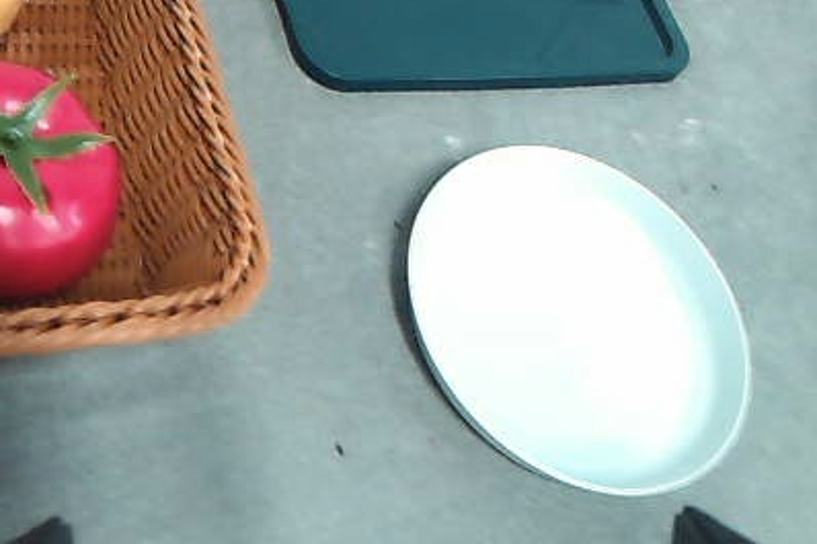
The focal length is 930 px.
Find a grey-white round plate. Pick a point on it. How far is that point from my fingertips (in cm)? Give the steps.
Where the fingertips would meet: pixel (384, 539), depth ≈ 12.3 cm
Grey-white round plate: pixel (581, 329), depth ≈ 46.6 cm
Forward = object depth − fingertip depth = 46.6 − 12.3 = 34.3 cm
Right of the fingertips ≈ 10.1 cm
Down from the fingertips ≈ -2.3 cm
Straight-line distance = √(forward² + right² + down²) = √(34.3² + 10.1² + (-2.3)²) = 35.8 cm
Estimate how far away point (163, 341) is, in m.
0.385
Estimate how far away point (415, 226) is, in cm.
44.2
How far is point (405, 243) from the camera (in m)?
0.454
